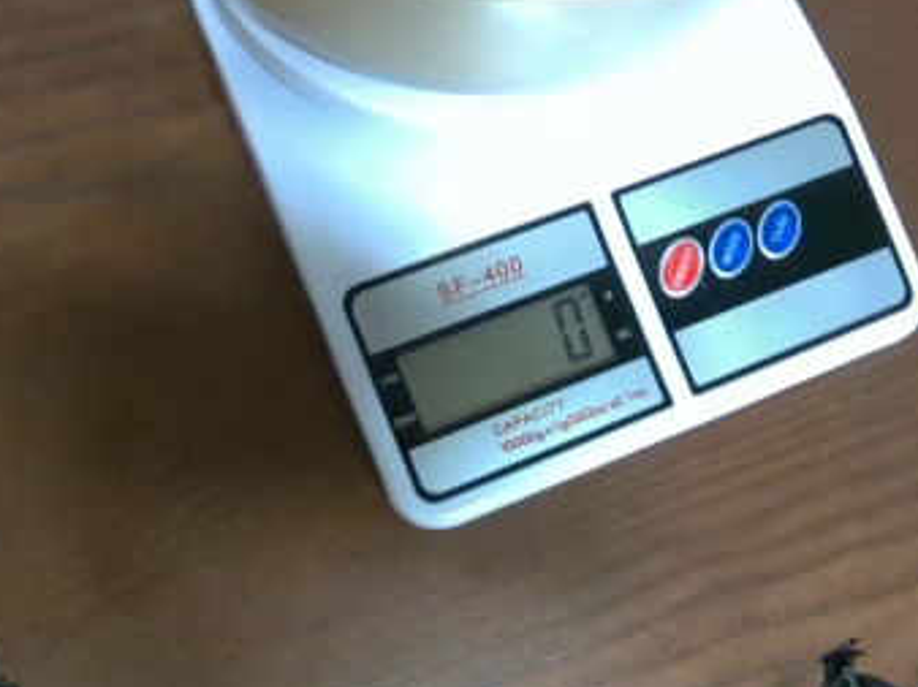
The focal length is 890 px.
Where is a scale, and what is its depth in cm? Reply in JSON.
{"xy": [607, 251], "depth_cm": 22.1}
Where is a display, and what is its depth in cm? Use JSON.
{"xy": [539, 343], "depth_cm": 21.7}
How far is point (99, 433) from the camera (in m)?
0.223
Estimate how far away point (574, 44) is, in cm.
16.4
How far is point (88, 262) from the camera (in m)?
0.232
